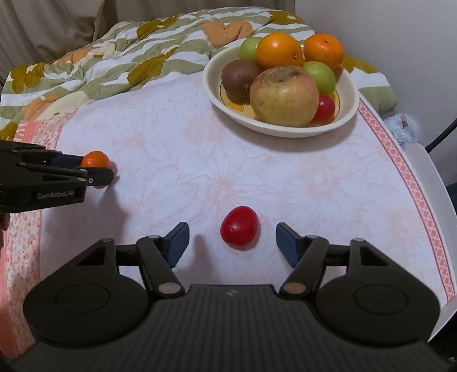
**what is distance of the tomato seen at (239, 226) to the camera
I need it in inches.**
The tomato seen at (239, 226) sits about 6.5 inches away.

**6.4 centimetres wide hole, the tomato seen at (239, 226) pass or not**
yes

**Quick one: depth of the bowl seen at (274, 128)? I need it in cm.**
19.5 centimetres or so.

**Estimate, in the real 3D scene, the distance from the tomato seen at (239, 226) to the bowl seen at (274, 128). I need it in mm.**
It comes to 95 millimetres.

